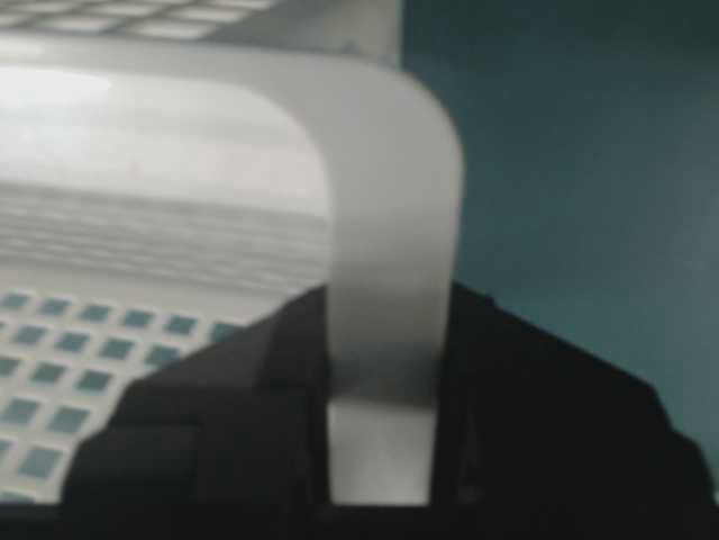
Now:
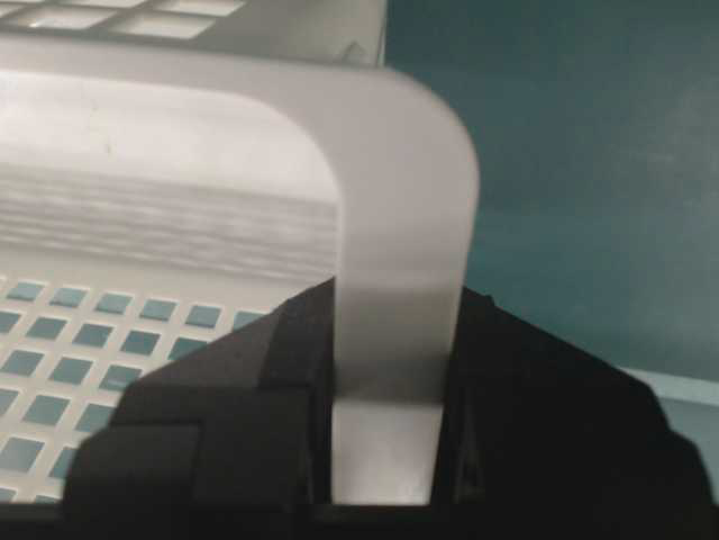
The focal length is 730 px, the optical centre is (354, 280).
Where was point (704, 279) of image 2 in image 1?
out of view
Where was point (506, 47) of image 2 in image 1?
[532, 155]
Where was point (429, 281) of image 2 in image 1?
moved
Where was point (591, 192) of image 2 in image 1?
[634, 305]
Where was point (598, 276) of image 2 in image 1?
hidden
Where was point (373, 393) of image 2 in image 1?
moved
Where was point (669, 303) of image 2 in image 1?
out of view
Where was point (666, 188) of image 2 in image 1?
out of view
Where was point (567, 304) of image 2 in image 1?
hidden
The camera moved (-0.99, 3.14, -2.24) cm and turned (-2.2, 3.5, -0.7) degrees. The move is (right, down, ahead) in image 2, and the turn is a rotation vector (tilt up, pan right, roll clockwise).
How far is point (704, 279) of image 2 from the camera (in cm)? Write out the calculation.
Same point in image 1: out of view, so can't triangulate
Depth ~ 27.5 cm
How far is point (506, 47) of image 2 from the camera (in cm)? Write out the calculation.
Same point in image 1: (532, 155)
Lens distortion: small
Without the rotation = (532, 155) rotated by (2.2, -3.5, 0.7) degrees = (488, 130)
Disparity in y = 130 - 47 = 83 px
Pixels from centre = 130 - 280 = -150 px
Depth = (focal length * move down - pixels from centre * move ahead) / disparity = (730 * 3.14 - (-150) * (-2.24)) / 83 = (2292.2 - 336) / 83 = 1956.2 / 83 = 23.6 cm
